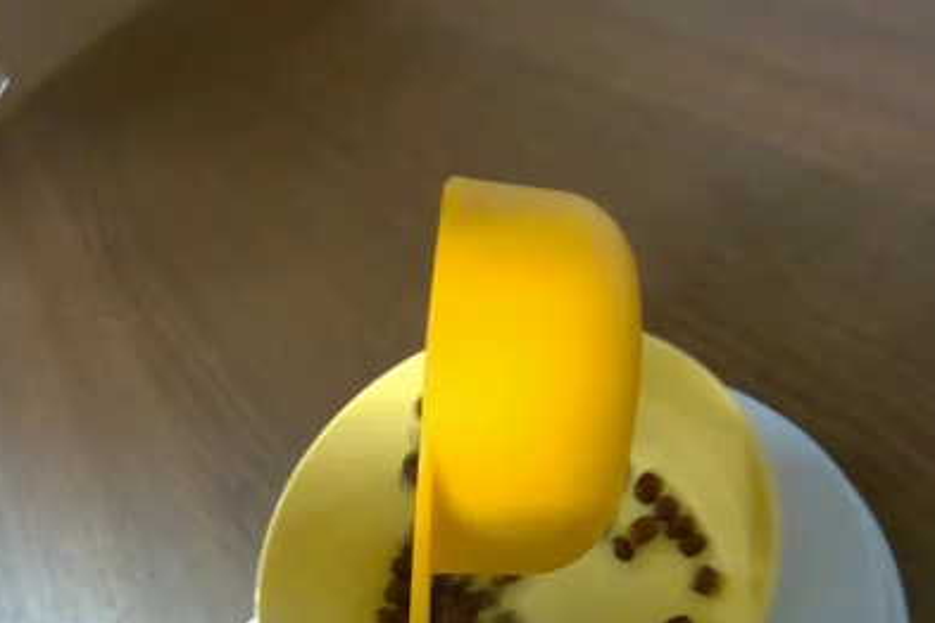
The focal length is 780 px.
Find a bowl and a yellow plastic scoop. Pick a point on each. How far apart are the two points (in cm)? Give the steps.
Bowl: pixel (600, 605), depth ≈ 19.6 cm
Yellow plastic scoop: pixel (531, 350), depth ≈ 10.9 cm
Gap in the image plane ≈ 6.3 cm
Depth gap = 19.6 - 10.9 = 8.7 cm
Straight-line distance = √(gap in the image plane² + depth gap²) = √(6.3² + 8.7²) = 10.7 cm
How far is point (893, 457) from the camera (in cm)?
23.2
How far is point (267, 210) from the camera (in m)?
0.46
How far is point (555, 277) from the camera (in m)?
0.11
